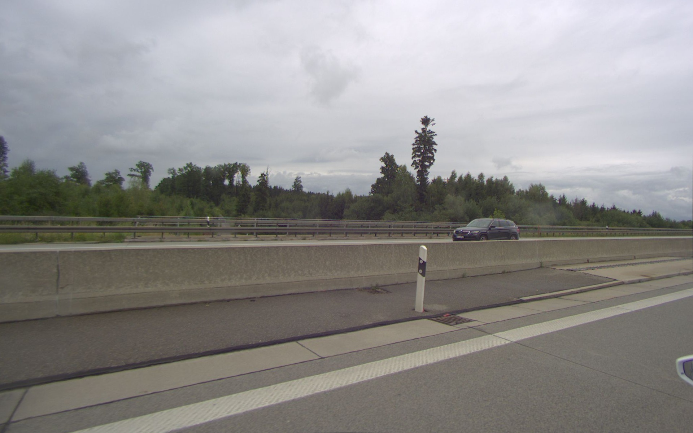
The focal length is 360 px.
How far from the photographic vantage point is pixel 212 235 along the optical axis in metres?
21.1

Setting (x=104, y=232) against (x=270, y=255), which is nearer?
(x=270, y=255)

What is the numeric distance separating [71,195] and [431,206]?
187ft

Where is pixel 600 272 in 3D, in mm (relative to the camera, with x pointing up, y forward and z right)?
(-1441, 10015, 7068)

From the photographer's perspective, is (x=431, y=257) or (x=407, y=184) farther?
(x=407, y=184)

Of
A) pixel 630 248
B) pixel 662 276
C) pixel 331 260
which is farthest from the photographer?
pixel 630 248

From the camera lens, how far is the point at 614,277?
9384 millimetres

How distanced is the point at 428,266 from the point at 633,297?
13.6 ft

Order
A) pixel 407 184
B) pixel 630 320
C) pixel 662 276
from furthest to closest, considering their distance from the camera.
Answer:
pixel 407 184 → pixel 662 276 → pixel 630 320

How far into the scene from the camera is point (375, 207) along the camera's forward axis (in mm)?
74656

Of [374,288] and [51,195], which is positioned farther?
[51,195]

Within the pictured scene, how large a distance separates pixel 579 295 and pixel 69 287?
29.9 feet

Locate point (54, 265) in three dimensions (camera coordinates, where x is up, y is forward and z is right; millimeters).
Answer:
(-633, 5003, -4146)

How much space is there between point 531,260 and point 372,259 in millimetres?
6034

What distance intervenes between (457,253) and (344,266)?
11.5 ft

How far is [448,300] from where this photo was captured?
6.50 meters

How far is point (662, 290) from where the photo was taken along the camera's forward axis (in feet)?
26.5

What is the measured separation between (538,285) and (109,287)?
27.8ft

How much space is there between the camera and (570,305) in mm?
6452

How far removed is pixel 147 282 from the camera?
5.62 metres

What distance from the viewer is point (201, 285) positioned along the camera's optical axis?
19.5ft

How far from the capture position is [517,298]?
6998 mm

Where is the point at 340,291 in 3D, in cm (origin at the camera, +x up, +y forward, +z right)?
(-141, 720, -17)
